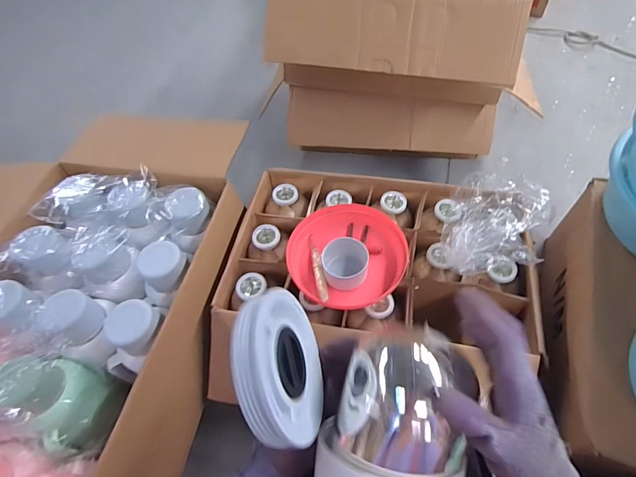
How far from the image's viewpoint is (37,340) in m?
0.688

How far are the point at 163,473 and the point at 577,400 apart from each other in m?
0.700

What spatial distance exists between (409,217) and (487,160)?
0.503 meters

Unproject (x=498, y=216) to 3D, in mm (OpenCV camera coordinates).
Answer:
(332, -41, 687)

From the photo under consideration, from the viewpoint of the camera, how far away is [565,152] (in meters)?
1.233

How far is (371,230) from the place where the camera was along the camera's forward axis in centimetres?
80.0

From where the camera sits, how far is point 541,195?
660 millimetres

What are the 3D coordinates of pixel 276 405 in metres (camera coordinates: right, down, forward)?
(-0.031, 0.127, 0.296)

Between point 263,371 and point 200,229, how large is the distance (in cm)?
59.3

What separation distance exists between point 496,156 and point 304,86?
0.645 m

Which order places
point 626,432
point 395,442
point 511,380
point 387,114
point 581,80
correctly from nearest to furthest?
point 511,380 < point 395,442 < point 626,432 < point 387,114 < point 581,80

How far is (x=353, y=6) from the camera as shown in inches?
33.98

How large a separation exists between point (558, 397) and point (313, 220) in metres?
0.578

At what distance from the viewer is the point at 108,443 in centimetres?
57.0

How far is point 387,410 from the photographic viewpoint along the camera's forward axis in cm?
31.8

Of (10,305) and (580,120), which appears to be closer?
(10,305)

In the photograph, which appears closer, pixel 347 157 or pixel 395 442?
pixel 395 442

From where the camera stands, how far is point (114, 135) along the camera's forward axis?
3.194 ft

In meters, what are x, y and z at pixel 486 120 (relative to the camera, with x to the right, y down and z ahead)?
(0.460, -0.323, 1.019)

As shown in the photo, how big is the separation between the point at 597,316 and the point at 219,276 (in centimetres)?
71.3

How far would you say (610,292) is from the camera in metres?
0.683

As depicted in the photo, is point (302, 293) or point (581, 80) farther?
point (581, 80)

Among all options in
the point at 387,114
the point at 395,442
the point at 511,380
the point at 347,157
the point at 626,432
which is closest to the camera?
the point at 511,380
